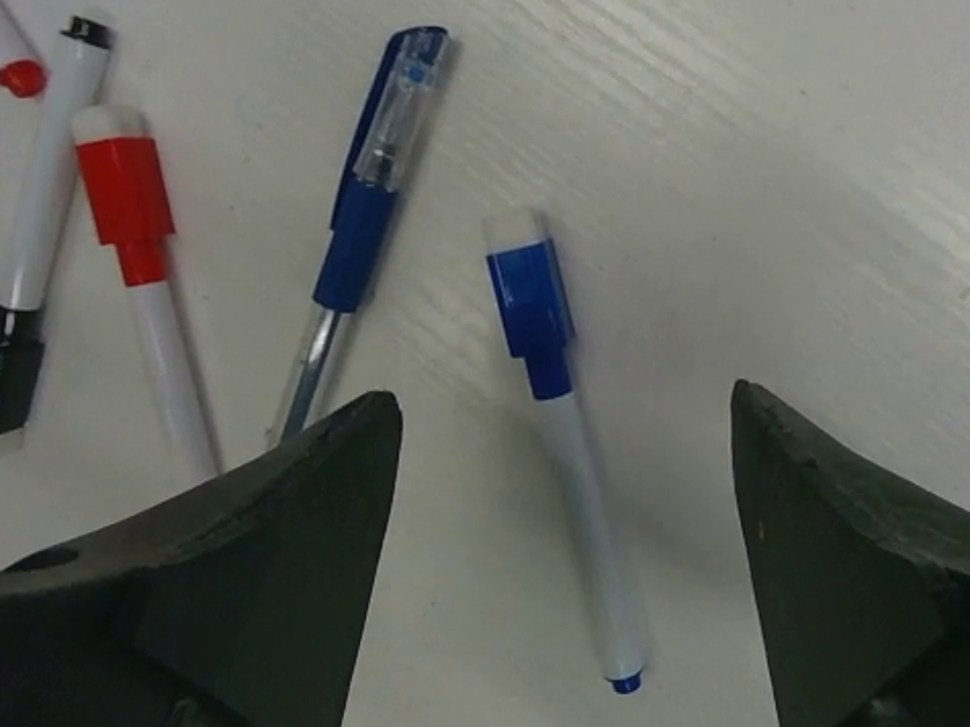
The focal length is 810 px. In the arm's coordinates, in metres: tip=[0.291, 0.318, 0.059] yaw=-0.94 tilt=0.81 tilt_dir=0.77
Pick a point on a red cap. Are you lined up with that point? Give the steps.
Red cap: pixel (121, 166)
Spot straight below the gripper: (589, 374)
Offset right in the picture ≈ -0.105 m
Offset up in the picture ≈ 0.048 m
Picture right, in the arm's axes = (cos(yaw), sin(yaw)) = (cos(-0.94), sin(-0.94)) = (0.590, -0.808)
Picture up, in the arm's axes = (-sin(yaw), cos(yaw)) = (0.808, 0.590)
Move = offset right × picture right + offset up × picture up = -0.105 × (0.590, -0.808) + 0.048 × (0.808, 0.590) = (-0.023, 0.113) m
New position = tip + move = (0.291, 0.318) + (-0.023, 0.113) = (0.268, 0.431) m
Length of the move = √((-0.023)² + 0.113²) = 0.115 m
Lined up (within 0.02 m)? 0.115 ≥ 0.02, so no
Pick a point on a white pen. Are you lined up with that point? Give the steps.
White pen: pixel (520, 263)
Spot straight below the gripper: (589, 374)
Offset right in the picture ≈ -0.013 m
Offset up in the picture ≈ 0.025 m
Picture right, in the arm's axes = (cos(yaw), sin(yaw)) = (cos(-0.94), sin(-0.94)) = (0.590, -0.808)
Picture up, in the arm's axes = (-sin(yaw), cos(yaw)) = (0.808, 0.590)
Move = offset right × picture right + offset up × picture up = -0.013 × (0.590, -0.808) + 0.025 × (0.808, 0.590) = (0.013, 0.025) m
New position = tip + move = (0.291, 0.318) + (0.013, 0.025) = (0.304, 0.343) m
Length of the move = √(0.013² + 0.025²) = 0.028 m
Lined up (within 0.02 m)? 0.028 ≥ 0.02, so no
